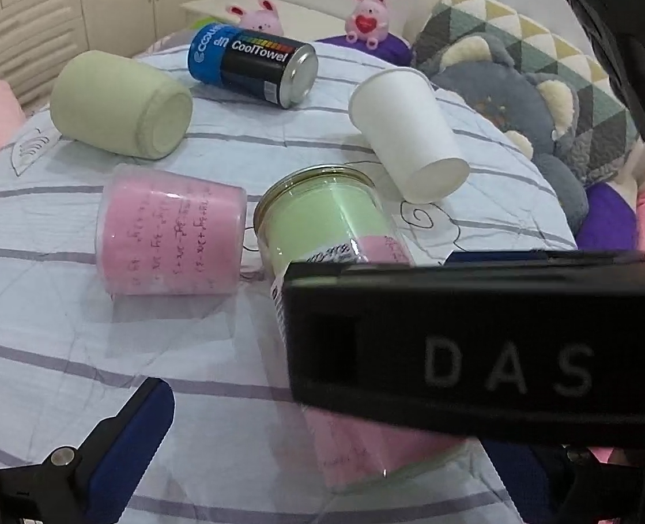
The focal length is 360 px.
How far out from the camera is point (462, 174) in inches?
8.97

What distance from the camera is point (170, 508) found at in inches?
4.55

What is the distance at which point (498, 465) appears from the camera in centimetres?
8.0

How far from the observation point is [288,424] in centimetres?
14.8

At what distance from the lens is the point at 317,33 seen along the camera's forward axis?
106.5 cm

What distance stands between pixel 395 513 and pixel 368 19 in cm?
95.1

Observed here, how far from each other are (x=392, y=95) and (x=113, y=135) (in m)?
0.20

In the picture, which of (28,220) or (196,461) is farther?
(28,220)

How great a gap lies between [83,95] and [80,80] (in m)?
0.01

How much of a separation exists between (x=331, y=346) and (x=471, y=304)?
21 millimetres

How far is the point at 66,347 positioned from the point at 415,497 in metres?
0.19

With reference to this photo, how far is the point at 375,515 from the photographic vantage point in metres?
0.12

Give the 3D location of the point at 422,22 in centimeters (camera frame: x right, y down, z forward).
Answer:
(28.7, -68.8, 82.3)

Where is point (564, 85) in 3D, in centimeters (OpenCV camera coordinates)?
(56.9, -42.4, 62.0)

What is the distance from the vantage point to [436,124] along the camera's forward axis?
0.22 meters

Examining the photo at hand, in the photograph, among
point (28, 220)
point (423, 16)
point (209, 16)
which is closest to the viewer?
point (28, 220)

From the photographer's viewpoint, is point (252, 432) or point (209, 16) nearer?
point (252, 432)

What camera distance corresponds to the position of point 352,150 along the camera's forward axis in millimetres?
271

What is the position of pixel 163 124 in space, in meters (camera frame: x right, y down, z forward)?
(-0.110, -0.097, 0.218)

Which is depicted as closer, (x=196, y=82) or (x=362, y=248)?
(x=362, y=248)

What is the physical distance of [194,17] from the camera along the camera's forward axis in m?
1.21

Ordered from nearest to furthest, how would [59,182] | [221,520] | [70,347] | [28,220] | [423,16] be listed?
[221,520] < [70,347] < [28,220] < [59,182] < [423,16]

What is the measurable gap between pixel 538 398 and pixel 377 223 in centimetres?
11.5
